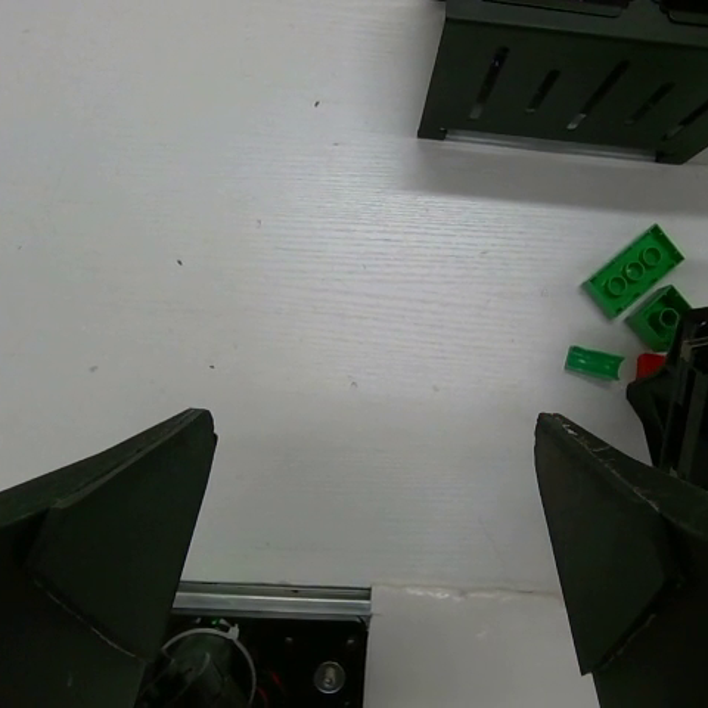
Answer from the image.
For lining up with the small green brick at (649, 257), which lateral direction is correct for the gripper?
Answer:
right
Please state how far the small green brick at (649, 257) has to travel left/right, up/down and forward/back, in directions relative to the camera, to get to the green lego at (601, 365). Report lengths in millimeters. Use signs: + is right and up and forward.
Answer:
[-37, -73, -10]
